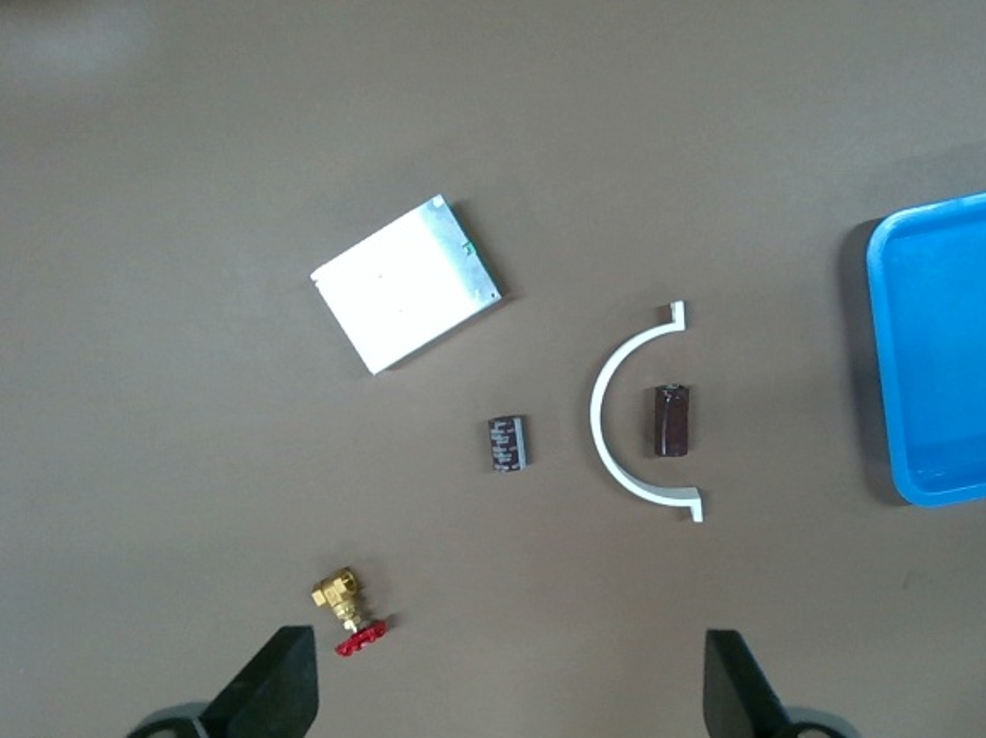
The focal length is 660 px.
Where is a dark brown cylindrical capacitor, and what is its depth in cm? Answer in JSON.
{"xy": [672, 399], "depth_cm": 58.0}
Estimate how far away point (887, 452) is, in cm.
61.4
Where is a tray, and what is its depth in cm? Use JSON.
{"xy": [980, 280], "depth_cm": 58.3}
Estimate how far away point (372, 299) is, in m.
0.55
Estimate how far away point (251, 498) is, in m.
0.63
